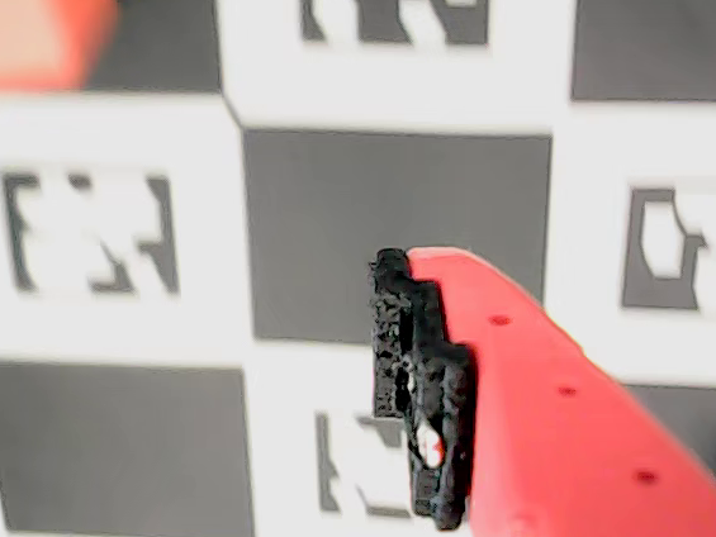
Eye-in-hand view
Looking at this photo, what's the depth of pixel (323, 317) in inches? about 8.7 in
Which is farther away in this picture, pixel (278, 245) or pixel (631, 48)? pixel (278, 245)
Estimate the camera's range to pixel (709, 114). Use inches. about 7.2 in
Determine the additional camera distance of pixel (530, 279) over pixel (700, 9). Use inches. about 1.4 in
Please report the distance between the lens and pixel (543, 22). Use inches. about 7.1 in
